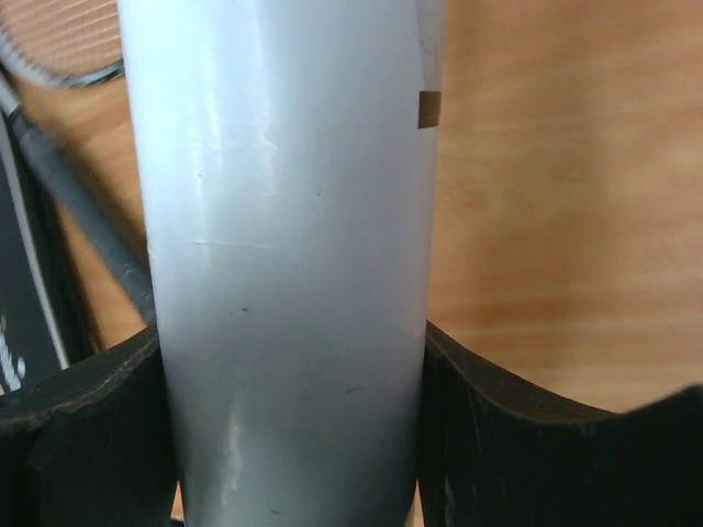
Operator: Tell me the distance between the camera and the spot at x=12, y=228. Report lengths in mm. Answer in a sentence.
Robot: It's roughly 326 mm from the lens.
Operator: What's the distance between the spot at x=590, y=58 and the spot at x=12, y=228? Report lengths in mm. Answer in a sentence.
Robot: My estimate is 369 mm.
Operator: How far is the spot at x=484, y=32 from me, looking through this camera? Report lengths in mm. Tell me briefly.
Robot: Looks like 183 mm.
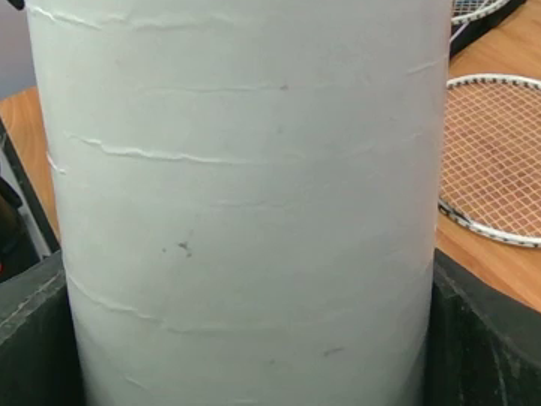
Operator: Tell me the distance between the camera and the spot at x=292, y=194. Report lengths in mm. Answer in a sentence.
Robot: It's roughly 75 mm from the lens.
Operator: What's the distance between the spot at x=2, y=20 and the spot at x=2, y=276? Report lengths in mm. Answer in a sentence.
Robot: My estimate is 378 mm.
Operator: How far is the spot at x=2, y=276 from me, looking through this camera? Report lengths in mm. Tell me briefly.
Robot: Looks like 573 mm.
